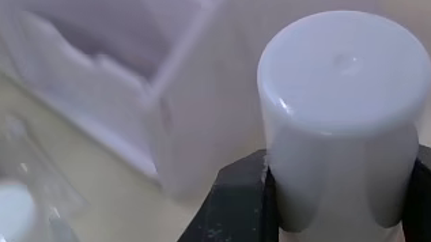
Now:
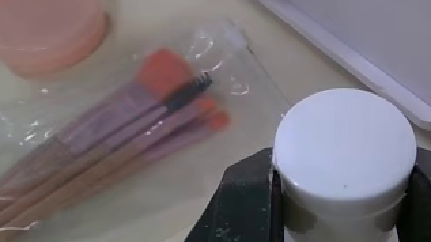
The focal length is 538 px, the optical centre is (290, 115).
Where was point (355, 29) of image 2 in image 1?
[98, 110]
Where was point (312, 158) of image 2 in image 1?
out of view
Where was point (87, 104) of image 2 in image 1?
out of view
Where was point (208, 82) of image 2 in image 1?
out of view
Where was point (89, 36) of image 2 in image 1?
out of view
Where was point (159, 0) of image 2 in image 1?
out of view
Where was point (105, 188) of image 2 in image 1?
out of view
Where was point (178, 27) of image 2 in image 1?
out of view
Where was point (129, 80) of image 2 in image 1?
out of view
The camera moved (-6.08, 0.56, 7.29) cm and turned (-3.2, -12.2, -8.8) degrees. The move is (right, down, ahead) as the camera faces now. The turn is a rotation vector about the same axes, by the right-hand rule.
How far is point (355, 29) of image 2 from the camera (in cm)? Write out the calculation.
Match in image 1: (98, 110)
Lens distortion: small
With the camera's turn undone = (98, 110) rotated by (3.2, 12.2, 8.8) degrees = (224, 61)
Shift in x = 224 - 355 = -131 px
Pixels from centre = 224 - 290 = -66 px
Depth = (focal length · move right - pixels from centre · move ahead) / shift = (538 · (-6.08) - (-66) · 7.29) / (-131) = (-3271.04 - (-481.14)) / (-131) = -2789.9 / (-131) = 21.3 cm
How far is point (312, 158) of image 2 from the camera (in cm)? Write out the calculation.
Match in image 1: out of view, so can't triangulate
Depth ≈ 8.4 cm
